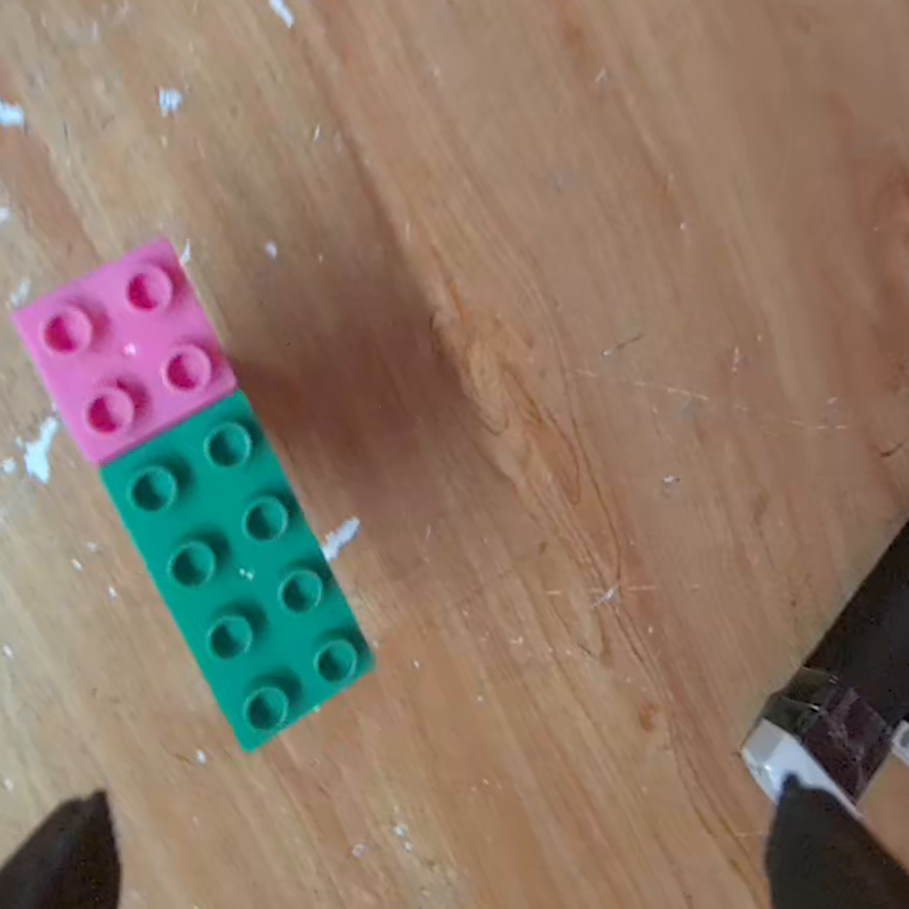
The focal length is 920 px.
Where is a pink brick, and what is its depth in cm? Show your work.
Location: (123, 339)
Edge pixels: (49, 391), (204, 315)
Apparent size = √((204 − 49)² + (391 − 315)²) = 173 px
Physical size ≈ 3.2 cm
Depth = focal length × physical size / apparent size = 920 × 3.2 / 173 = 17.0 cm
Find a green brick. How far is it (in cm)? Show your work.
Location: (205, 498)
Edge pixels: (170, 431), (313, 708)
Apparent size = √((313 − 170)² + (708 − 431)²) = 312 px
Physical size ≈ 6.2 cm
Depth = focal length × physical size / apparent size = 920 × 6.2 / 312 = 18.3 cm
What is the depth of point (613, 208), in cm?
32.1
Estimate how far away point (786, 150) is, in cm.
34.6
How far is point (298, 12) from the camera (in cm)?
28.3
